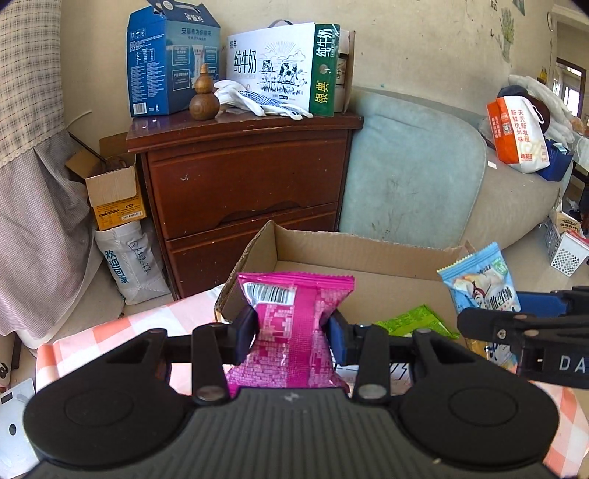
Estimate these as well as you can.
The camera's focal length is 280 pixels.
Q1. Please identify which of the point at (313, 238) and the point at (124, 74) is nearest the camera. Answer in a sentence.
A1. Comparing the point at (313, 238) with the point at (124, 74), the nearer to the camera is the point at (313, 238).

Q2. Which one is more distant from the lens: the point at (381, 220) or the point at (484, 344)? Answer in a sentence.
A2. Checking the point at (381, 220) against the point at (484, 344), the farther from the camera turns out to be the point at (381, 220).

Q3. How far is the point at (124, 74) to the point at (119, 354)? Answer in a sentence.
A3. In the real scene, the point at (124, 74) and the point at (119, 354) are separated by 85.0 centimetres, point to point.

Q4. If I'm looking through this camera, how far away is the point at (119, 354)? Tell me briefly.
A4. The point at (119, 354) is at a depth of 7.0 centimetres.

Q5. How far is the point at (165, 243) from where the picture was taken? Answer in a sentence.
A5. The point at (165, 243) appears at a camera distance of 52.7 centimetres.

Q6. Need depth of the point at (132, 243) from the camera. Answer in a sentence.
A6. The point at (132, 243) has a depth from the camera of 60.3 centimetres.

